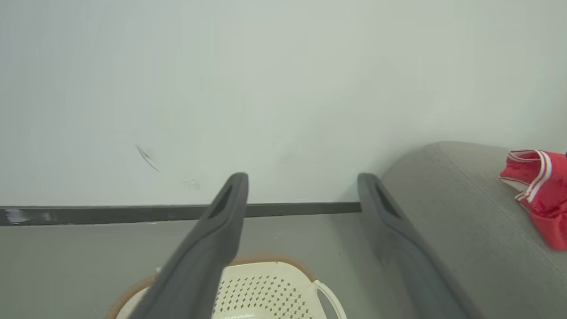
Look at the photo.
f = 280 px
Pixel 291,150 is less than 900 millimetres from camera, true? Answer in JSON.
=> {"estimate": true}
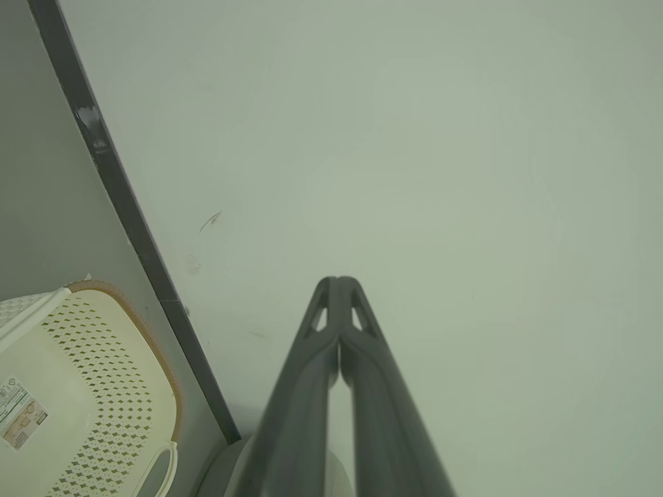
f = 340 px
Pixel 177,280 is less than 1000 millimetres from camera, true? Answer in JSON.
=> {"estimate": true}
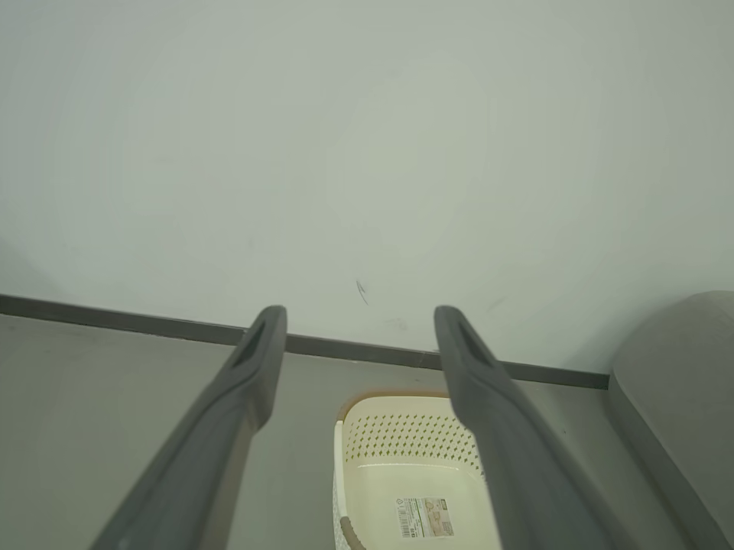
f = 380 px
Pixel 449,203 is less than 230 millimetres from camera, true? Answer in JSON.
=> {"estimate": false}
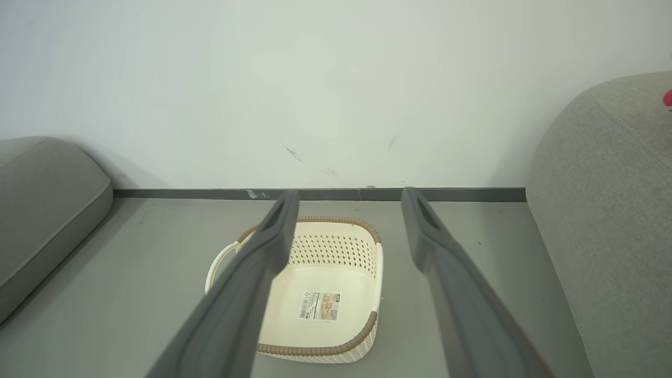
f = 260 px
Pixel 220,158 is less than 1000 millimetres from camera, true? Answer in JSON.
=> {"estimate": true}
